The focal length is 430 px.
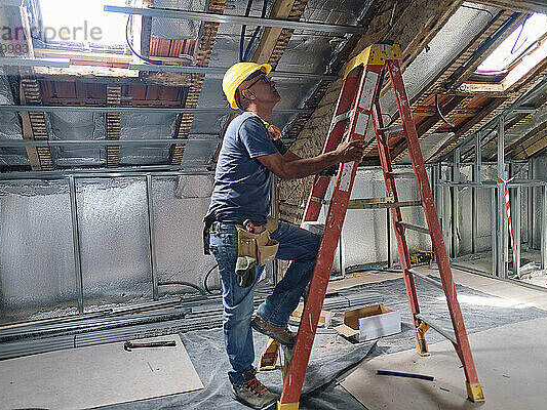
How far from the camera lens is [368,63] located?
2.04 metres

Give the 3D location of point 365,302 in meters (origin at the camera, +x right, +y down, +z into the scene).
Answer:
(0.80, 0.85, 3.71)

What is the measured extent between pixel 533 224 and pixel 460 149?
6.45 ft

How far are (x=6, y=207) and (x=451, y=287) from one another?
11.1 ft

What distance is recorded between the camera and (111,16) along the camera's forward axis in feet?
8.78

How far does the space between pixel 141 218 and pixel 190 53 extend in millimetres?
1716

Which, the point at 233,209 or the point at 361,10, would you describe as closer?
the point at 233,209

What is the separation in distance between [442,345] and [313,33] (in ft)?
7.29

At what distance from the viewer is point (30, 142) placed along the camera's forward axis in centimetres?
313

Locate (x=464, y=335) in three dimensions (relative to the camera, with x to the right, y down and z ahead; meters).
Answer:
(0.93, 0.64, 2.11)

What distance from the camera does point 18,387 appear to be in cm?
240

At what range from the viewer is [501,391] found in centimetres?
219

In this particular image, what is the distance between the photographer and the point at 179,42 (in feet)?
9.02

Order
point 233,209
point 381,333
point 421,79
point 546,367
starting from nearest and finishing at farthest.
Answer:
1. point 233,209
2. point 546,367
3. point 381,333
4. point 421,79

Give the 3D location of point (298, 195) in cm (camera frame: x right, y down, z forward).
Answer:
(21, -9, 374)

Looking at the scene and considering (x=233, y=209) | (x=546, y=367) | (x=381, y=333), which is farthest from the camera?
(x=381, y=333)

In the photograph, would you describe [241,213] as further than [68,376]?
No

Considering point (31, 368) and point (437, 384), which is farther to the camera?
point (31, 368)

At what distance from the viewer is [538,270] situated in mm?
4722

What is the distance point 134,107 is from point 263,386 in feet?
7.01

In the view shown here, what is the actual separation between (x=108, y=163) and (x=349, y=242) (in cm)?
273

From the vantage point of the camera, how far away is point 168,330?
3.18m

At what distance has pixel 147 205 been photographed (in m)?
3.91
